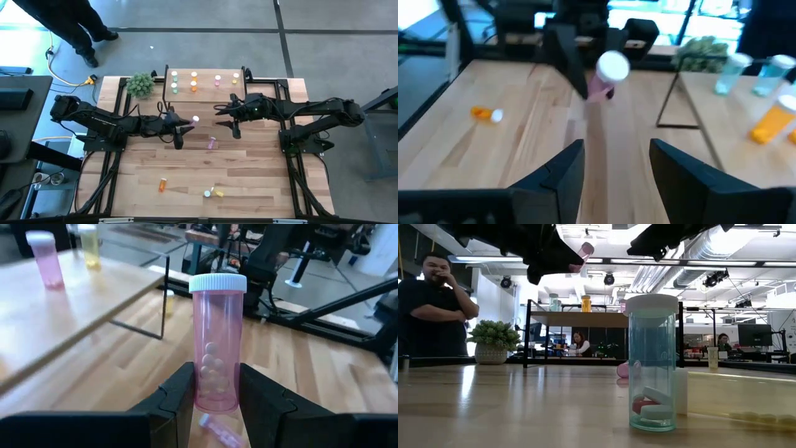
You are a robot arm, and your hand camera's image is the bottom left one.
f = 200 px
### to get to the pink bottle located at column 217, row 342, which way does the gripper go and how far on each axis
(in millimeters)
left by 2, up by 22, back by 11

